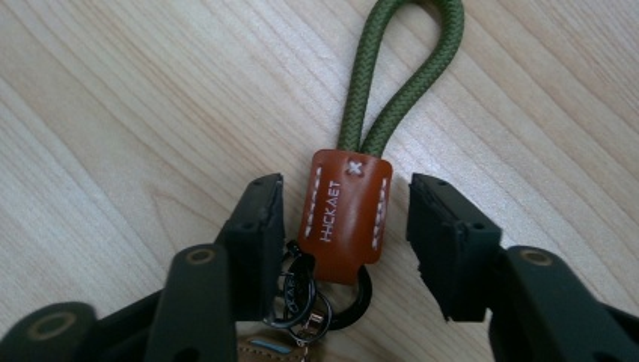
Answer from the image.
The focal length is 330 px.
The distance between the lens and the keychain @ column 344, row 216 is 9.7 cm.
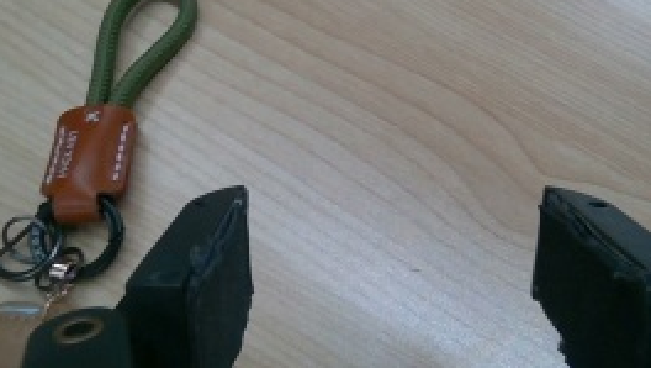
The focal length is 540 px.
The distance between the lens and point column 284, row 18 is 21.0 cm.
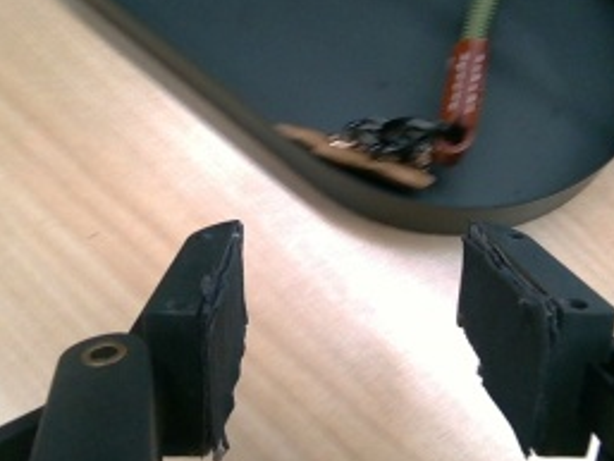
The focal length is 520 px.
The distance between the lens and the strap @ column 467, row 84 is 19.5 cm.
